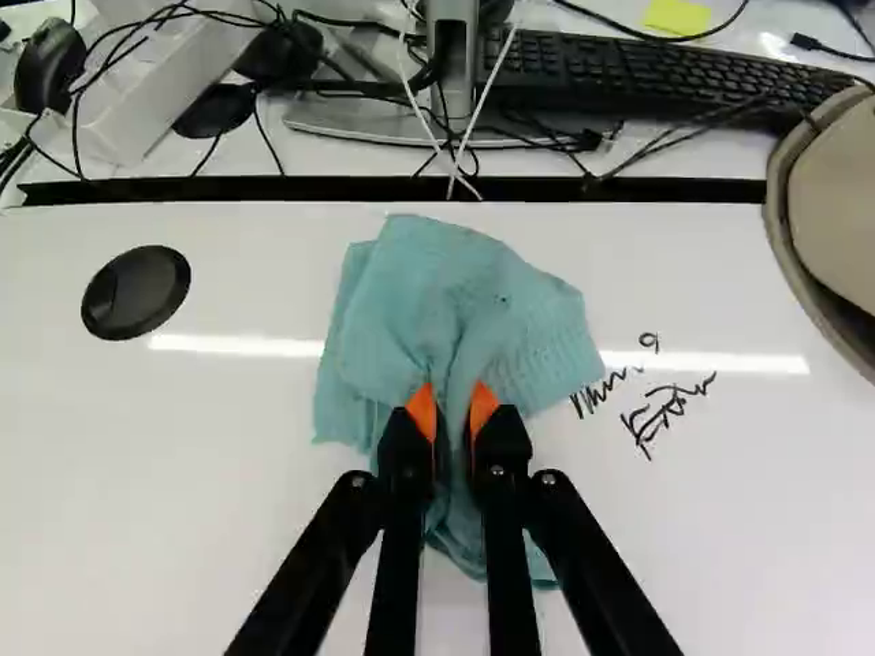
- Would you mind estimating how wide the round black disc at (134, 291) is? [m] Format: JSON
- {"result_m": 0.09}
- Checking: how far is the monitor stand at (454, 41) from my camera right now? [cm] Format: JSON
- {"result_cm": 26}
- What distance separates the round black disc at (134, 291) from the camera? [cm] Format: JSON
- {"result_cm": 26}
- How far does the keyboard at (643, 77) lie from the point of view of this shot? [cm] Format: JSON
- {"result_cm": 31}
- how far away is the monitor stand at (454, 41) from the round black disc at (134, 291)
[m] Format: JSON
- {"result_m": 0.33}
